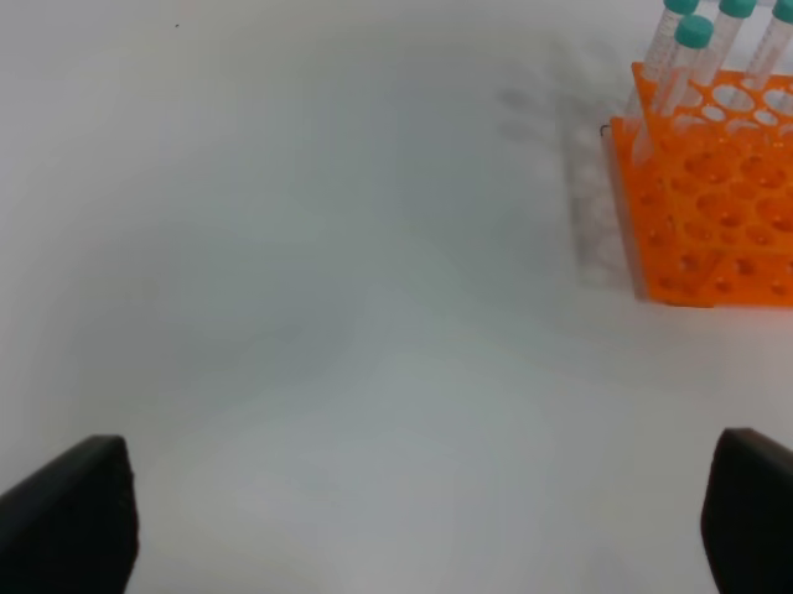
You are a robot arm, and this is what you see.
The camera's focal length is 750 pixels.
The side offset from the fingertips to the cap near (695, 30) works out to 0.177 m right.
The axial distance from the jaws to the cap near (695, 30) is 0.386 m.
